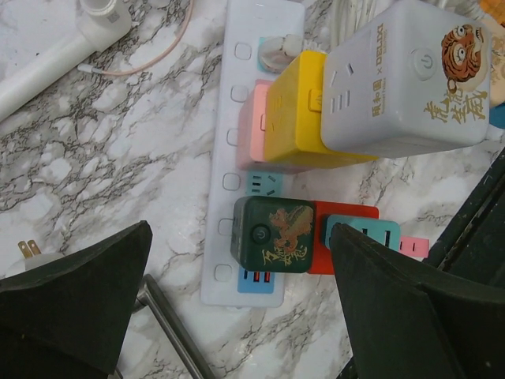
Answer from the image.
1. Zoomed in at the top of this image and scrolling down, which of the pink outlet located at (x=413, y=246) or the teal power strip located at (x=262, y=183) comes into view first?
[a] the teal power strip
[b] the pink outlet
[a]
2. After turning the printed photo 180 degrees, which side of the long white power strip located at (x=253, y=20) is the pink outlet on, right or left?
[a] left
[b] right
[a]
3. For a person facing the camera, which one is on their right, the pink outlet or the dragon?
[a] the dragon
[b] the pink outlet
[a]
